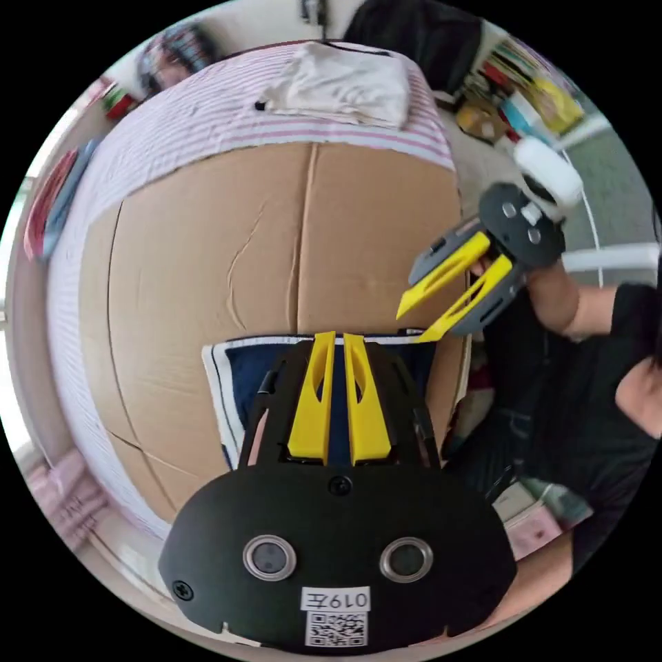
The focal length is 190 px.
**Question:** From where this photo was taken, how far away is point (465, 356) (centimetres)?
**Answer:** Roughly 31.5 cm.

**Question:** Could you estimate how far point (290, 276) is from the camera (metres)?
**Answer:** That's 0.287 m.

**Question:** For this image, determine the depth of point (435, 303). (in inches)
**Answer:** Around 11.7 in.

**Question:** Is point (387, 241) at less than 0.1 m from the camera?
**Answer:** no

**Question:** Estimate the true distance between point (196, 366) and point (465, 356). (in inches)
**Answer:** I'd say 19.7 in.

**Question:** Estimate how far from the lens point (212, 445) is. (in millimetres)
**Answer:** Estimated at 316 mm.

